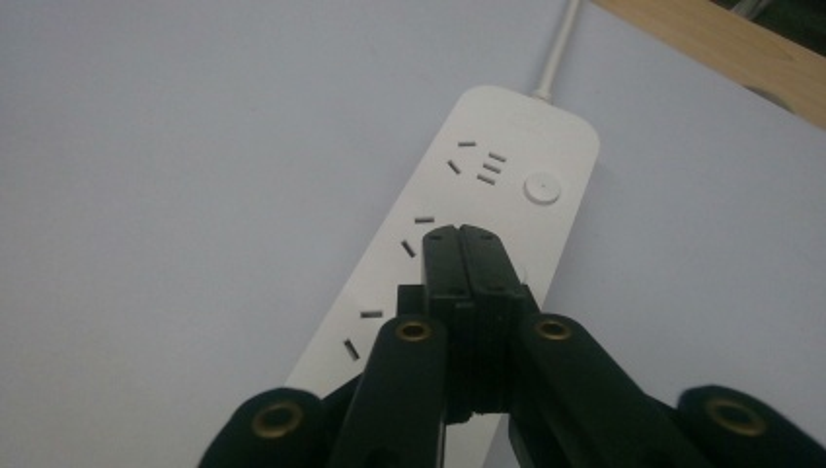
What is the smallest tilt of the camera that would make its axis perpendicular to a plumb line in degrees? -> 63
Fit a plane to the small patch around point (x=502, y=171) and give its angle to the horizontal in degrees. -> 1
